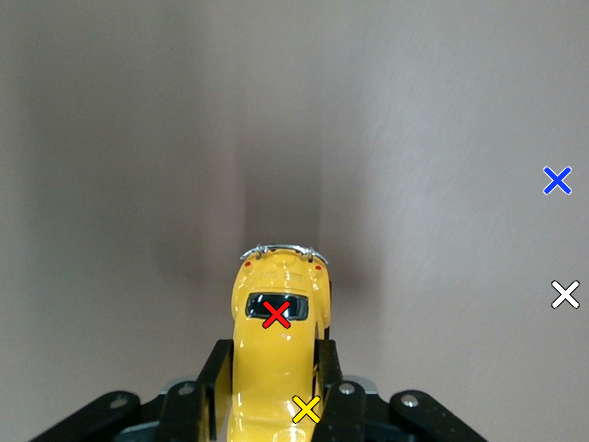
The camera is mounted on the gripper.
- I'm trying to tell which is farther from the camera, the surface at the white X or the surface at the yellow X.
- The surface at the white X.
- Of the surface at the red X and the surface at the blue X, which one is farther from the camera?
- The surface at the blue X.
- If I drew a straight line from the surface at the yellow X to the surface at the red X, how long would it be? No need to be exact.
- Approximately 4 centimeters.
